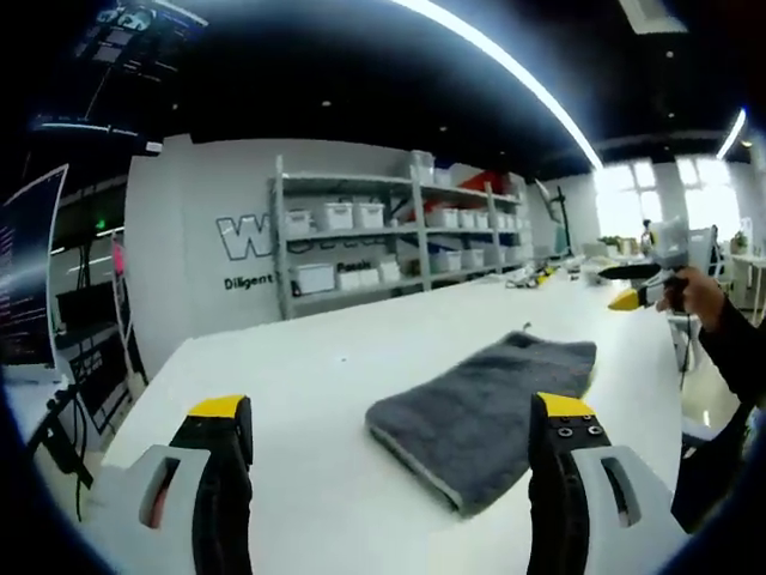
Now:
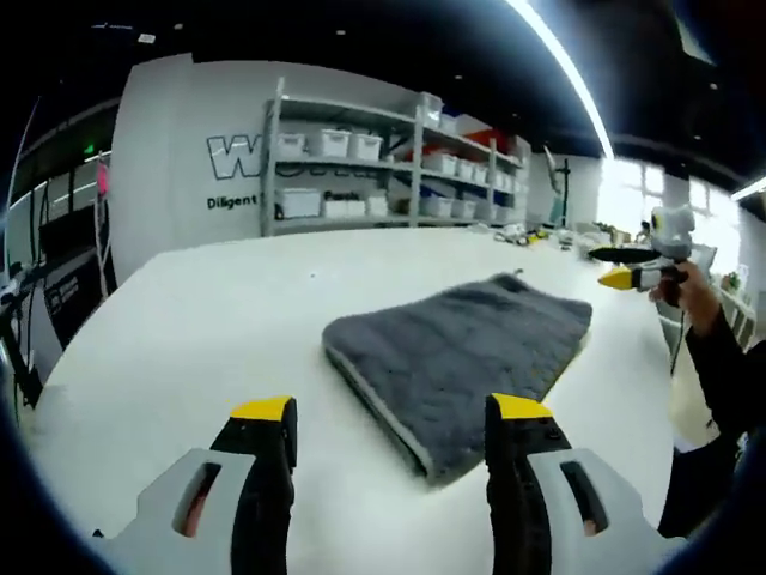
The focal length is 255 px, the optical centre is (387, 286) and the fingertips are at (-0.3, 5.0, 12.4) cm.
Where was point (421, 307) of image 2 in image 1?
[444, 381]
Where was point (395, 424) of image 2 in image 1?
[432, 478]
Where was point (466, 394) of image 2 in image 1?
[484, 450]
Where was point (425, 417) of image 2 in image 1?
[453, 470]
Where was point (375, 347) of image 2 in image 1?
[411, 423]
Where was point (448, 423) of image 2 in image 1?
[471, 472]
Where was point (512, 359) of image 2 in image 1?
[523, 413]
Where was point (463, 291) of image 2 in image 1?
[479, 359]
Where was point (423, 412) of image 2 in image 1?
[451, 467]
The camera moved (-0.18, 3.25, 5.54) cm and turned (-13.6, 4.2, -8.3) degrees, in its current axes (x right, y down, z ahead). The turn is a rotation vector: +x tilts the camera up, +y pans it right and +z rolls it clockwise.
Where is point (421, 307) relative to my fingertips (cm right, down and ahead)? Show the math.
Same point in image 1: (444, 381)
Lens distortion: too large to triangulate
Depth by eye ≈ 30.8 cm
Right of the camera = (x - centre x) · depth / focal length = (421 - 387) · 30.8 / 255 = 4.1 cm
Down from the camera = (y - centre y) · depth / focal length = (307 - 286) · 30.8 / 255 = 2.5 cm
Offset = (right, down, depth) - fingertips = (4.1, 2.5, 30.8) - (-0.3, 5.0, 12.4) = (4.4, -2.5, 18.4) cm
Between the fingers? no
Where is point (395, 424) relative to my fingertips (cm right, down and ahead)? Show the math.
Same point in image 1: (432, 478)
Lens distortion: too large to triangulate
Depth by eye ≈ 14.5 cm
Right of the camera ≈ 0.5 cm
Down from the camera ≈ 8.8 cm
Offset = (right, down, depth) - fingertips = (0.5, 8.8, 14.5) - (-0.3, 5.0, 12.4) = (0.8, 3.8, 2.1) cm
Between the fingers? no
